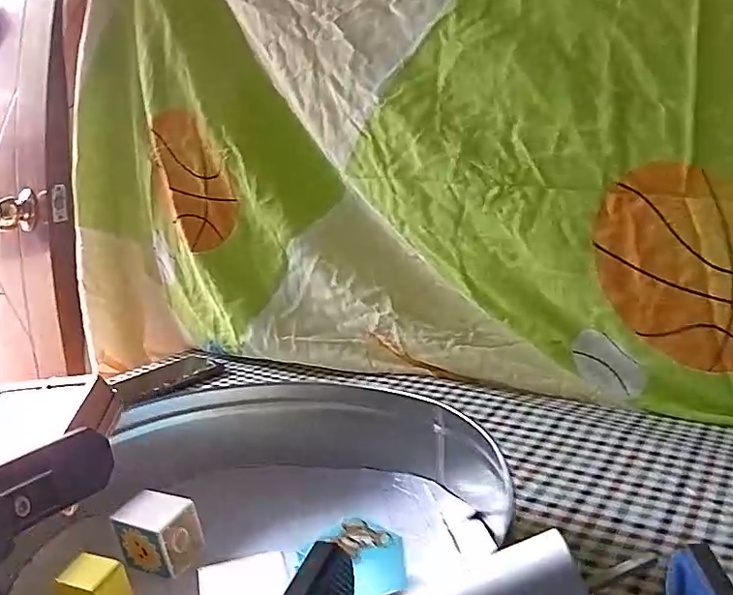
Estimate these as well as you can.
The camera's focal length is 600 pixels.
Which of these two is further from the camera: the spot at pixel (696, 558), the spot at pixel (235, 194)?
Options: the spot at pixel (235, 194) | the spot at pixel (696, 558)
the spot at pixel (235, 194)
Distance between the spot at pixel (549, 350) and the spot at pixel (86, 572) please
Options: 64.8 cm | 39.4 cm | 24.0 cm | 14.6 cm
39.4 cm
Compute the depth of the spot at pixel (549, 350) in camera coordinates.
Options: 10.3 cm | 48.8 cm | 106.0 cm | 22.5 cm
48.8 cm
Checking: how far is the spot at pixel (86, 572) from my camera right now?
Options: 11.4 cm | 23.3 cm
23.3 cm
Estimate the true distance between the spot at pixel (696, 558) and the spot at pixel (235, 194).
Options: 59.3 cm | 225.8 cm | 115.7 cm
59.3 cm
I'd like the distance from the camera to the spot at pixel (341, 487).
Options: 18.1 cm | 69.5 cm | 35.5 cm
35.5 cm
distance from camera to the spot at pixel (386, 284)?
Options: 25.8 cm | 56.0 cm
56.0 cm
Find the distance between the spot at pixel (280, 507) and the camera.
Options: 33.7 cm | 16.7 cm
33.7 cm
